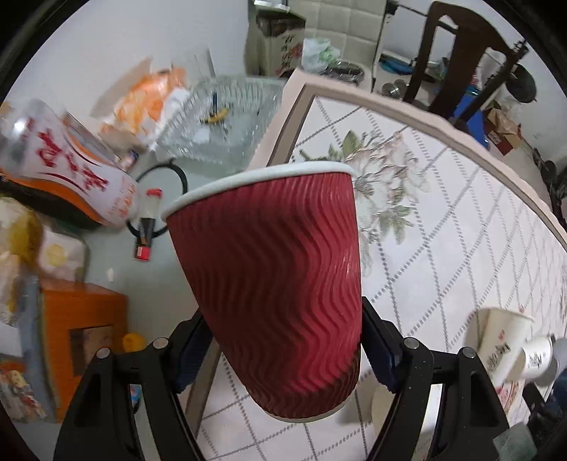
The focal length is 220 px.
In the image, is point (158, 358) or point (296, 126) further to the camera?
point (296, 126)

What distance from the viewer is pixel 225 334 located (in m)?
0.08

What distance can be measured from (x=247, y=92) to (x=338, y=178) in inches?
11.05

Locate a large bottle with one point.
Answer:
(60, 166)

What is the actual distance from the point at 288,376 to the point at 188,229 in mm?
65

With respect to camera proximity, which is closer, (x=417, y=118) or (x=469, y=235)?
(x=469, y=235)

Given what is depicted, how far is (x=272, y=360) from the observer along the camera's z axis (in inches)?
2.82

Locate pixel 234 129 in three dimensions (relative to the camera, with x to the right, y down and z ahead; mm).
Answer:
(-67, -147, 255)

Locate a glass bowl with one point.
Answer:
(223, 124)

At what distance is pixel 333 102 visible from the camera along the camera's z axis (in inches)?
10.60

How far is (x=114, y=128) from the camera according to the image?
0.696 feet

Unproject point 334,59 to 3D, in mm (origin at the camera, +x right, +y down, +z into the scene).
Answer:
(205, -743, 649)

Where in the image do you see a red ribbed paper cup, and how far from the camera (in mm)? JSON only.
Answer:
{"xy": [276, 283], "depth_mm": 66}

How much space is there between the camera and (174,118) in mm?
244

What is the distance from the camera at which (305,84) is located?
278mm

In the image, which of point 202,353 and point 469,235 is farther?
point 469,235

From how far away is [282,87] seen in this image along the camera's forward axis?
259mm

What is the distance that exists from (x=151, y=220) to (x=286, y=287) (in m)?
0.25

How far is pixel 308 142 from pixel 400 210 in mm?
141

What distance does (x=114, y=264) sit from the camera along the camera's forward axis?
23.1cm
